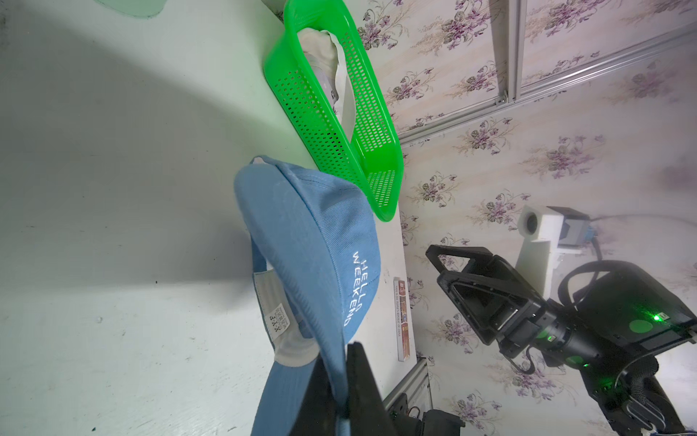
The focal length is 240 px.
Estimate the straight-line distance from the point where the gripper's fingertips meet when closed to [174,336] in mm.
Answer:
222

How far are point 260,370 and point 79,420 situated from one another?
15.9 cm

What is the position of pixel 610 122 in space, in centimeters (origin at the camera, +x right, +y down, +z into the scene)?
(72.5, -23.6, 66.5)

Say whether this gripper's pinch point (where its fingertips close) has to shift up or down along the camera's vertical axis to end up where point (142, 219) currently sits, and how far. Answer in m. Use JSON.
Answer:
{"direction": "up", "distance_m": 0.046}

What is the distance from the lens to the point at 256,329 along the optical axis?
0.308m

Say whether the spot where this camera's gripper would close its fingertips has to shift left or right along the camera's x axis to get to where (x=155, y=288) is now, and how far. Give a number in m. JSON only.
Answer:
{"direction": "left", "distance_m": 0.176}

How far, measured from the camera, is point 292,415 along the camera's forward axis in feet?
0.344

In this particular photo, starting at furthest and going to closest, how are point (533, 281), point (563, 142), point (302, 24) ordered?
point (563, 142) > point (302, 24) > point (533, 281)

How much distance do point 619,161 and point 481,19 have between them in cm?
51.9

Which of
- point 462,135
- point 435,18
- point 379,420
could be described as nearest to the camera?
point 379,420

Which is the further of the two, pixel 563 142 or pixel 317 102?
pixel 563 142

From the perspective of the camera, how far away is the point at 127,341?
0.675ft

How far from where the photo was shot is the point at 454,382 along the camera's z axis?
2.575 feet

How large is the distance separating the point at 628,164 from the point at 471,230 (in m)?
0.407

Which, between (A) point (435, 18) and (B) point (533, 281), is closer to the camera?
(B) point (533, 281)

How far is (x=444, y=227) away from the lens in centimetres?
85.7

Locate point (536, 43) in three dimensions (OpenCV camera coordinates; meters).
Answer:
(0.475, -0.398, 0.604)

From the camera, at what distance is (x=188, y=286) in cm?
25.1

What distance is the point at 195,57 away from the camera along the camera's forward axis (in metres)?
0.300

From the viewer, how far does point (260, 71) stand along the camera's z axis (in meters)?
0.390

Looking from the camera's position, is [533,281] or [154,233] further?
[533,281]

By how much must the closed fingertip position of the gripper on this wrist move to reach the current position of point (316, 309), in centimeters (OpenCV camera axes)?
(-0.8, -2.4, -2.2)

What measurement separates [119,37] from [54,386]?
280mm

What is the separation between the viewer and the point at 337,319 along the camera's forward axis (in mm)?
79

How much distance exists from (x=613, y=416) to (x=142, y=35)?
61.1 cm

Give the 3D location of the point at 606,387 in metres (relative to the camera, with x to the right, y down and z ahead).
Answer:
(0.276, 0.170, 0.257)

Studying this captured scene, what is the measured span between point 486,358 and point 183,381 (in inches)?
32.52
